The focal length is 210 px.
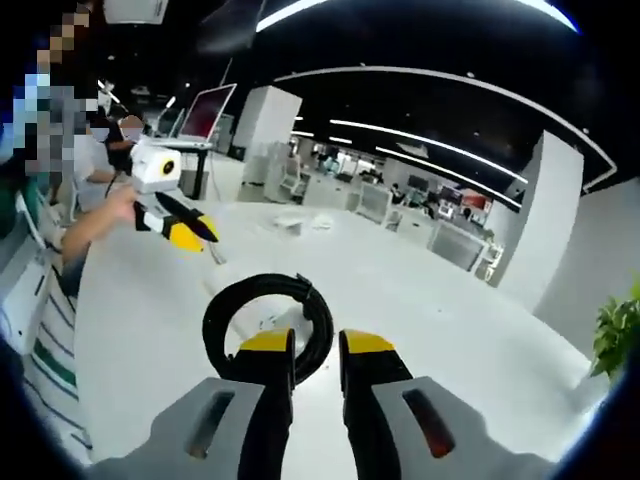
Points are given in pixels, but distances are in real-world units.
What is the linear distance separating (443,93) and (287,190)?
3.06 metres

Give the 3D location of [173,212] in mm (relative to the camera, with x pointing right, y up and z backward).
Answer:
(-217, 41, -262)

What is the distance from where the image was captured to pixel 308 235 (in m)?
0.61

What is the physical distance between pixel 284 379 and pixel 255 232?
1.594 ft

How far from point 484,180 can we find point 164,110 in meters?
7.97

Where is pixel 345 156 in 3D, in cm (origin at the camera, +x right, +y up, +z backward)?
(69.5, 214.1, -514.7)

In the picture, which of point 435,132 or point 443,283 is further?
point 435,132

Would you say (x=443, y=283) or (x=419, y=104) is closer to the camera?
(x=443, y=283)

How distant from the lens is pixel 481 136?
266.8 centimetres

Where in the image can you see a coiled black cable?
[265, 326]

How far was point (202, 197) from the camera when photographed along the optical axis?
1848mm

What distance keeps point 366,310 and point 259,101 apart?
16.901 ft

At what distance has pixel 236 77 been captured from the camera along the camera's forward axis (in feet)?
12.11

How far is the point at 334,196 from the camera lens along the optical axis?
289.1cm

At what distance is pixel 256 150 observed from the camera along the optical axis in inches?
170.26

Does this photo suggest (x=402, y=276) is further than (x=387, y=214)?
No

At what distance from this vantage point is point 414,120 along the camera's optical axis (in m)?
3.58

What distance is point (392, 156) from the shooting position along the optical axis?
496.5 cm
